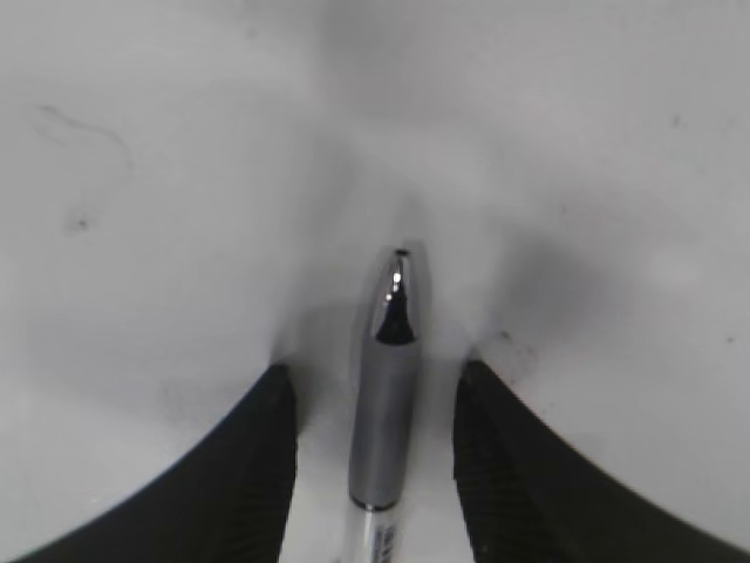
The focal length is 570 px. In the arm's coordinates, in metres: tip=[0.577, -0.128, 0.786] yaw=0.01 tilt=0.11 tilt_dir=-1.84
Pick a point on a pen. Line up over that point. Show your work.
Pen: pixel (391, 346)
Spot straight below the gripper: (371, 380)
Error right in the image ≈ 0.004 m
Error up in the image ≈ 0.017 m
Image right, in the arm's axes = (cos(yaw), sin(yaw)) = (cos(0.01), sin(0.01)) = (1.000, 0.010)
Image up, in the arm's axes = (-sin(yaw), cos(yaw)) = (-0.010, 1.000)
Move = error right × image right + error up × image up = 0.004 × (1.000, 0.010) + 0.017 × (-0.010, 1.000) = (0.004, 0.017) m
New position = tip + move = (0.577, -0.128) + (0.004, 0.017) = (0.581, -0.111) m
Distance to move = √(0.004² + 0.017²) = 0.017 m
Lined up before the move (within 0.02 m)? 0.017 < 0.02, so yes
